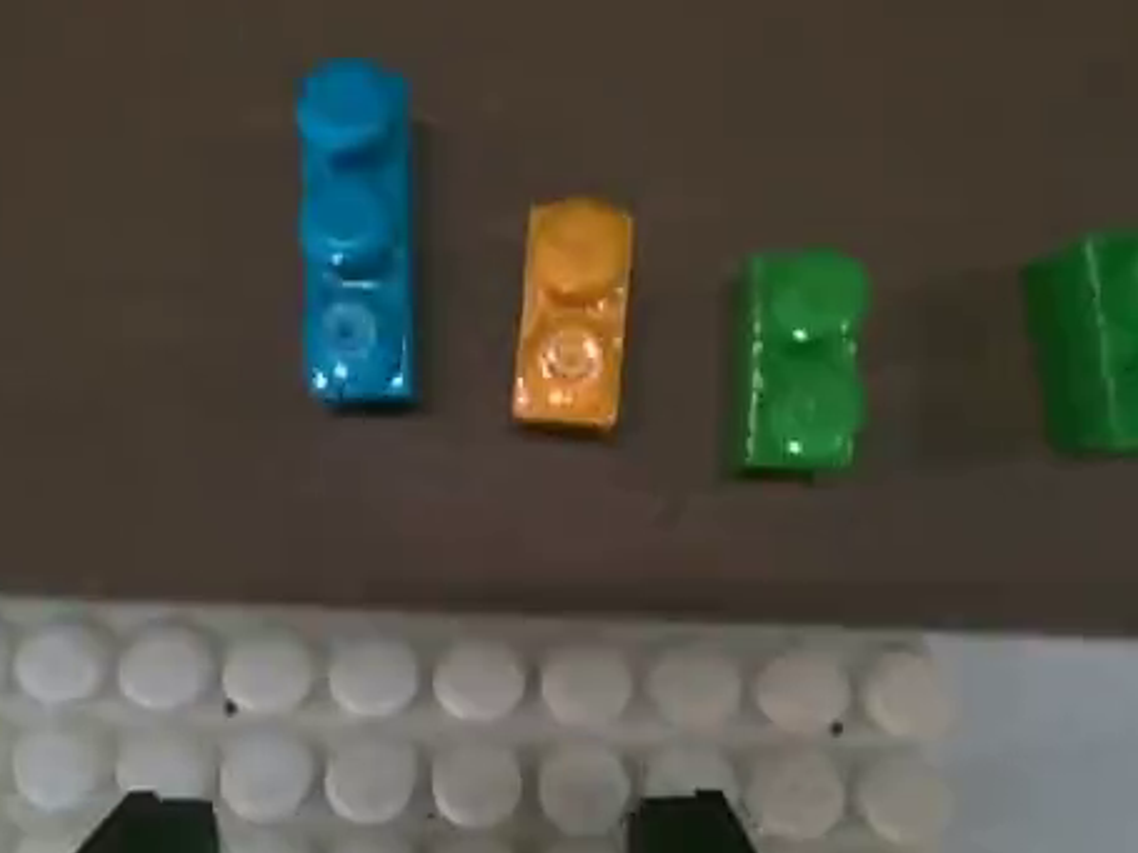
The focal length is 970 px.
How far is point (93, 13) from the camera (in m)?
0.322
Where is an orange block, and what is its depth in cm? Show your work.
Location: (574, 316)
Edge pixels: (563, 429), (583, 200)
Apparent span = √((583 − 563)² + (429 − 200)²) = 230 px
Actual span ≈ 6.4 cm
Depth = focal length × actual span / apparent span = 970 × 6.4 / 230 = 27.0 cm
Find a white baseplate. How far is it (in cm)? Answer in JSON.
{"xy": [433, 751], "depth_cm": 28.8}
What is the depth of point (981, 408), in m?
0.313
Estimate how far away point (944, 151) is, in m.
0.312
